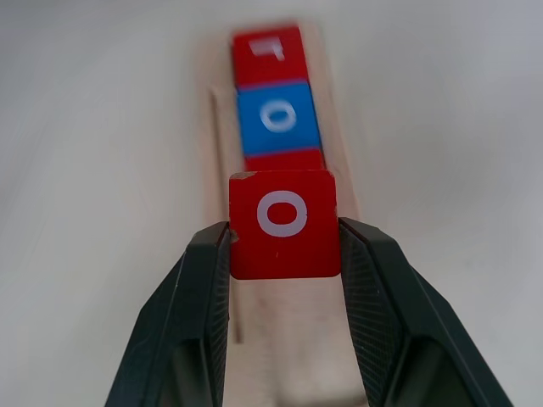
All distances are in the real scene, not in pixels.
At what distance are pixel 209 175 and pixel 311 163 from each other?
4.7cm

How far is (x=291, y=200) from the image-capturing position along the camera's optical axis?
0.312ft

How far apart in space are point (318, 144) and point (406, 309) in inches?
3.09

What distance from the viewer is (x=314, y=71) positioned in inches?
6.07

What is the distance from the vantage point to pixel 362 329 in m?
0.08

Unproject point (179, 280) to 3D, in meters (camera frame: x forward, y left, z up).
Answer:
(0.069, 0.018, -0.016)

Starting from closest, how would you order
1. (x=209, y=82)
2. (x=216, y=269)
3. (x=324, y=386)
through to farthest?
(x=216, y=269)
(x=324, y=386)
(x=209, y=82)

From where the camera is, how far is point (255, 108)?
5.23 inches

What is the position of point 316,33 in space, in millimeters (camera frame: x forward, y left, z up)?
(158, -24, 81)

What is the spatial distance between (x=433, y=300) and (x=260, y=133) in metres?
0.09

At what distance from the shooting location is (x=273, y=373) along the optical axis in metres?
0.11

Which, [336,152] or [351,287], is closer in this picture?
[351,287]

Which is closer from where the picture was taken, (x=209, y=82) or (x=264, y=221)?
(x=264, y=221)

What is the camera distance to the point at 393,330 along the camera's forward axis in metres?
0.06

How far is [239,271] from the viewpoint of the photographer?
0.307ft

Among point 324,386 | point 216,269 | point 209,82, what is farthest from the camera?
point 209,82

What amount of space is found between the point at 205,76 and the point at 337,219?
0.10 meters

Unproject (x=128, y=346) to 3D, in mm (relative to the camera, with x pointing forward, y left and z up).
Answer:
(61, 25, -26)

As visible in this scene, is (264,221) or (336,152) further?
(336,152)

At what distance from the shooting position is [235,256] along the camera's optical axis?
0.310 feet

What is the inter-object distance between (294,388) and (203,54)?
14.7cm

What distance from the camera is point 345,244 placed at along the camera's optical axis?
0.300 feet

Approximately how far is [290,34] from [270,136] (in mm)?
49
